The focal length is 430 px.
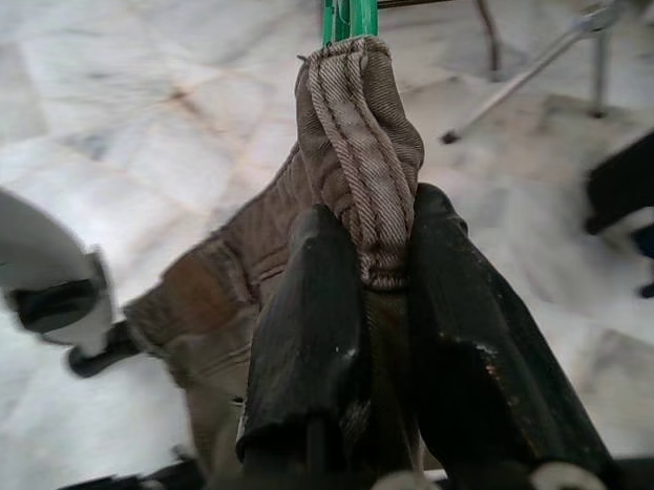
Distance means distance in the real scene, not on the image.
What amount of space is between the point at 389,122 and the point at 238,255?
0.259ft

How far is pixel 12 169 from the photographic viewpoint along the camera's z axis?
2.975ft

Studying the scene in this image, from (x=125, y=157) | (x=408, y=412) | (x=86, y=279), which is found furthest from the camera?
(x=125, y=157)

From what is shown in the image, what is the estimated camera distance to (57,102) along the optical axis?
991 millimetres

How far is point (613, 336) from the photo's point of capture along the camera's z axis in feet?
2.812

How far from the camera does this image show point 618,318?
870 millimetres

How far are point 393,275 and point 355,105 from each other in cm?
3.6

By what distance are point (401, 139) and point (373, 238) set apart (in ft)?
0.086

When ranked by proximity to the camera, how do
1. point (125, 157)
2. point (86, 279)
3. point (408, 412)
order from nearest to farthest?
point (408, 412) < point (86, 279) < point (125, 157)

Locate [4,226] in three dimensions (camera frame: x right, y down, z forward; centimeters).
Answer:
(-25.8, -1.5, 33.8)

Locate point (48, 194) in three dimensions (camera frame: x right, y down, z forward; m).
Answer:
(-0.587, -0.106, 0.889)

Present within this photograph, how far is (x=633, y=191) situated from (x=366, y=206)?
0.931 metres

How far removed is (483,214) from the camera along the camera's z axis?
93.3 centimetres

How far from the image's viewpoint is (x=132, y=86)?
1033mm

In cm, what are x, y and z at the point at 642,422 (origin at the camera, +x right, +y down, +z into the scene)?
(60.7, 34.1, 81.2)

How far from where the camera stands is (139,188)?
915mm

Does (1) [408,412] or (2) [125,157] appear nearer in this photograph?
(1) [408,412]

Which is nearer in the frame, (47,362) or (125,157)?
(47,362)

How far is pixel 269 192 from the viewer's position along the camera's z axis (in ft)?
0.426

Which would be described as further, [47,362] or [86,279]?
[47,362]

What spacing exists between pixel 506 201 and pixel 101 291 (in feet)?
2.710

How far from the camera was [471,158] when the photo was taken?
99.4 centimetres

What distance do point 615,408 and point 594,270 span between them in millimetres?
277
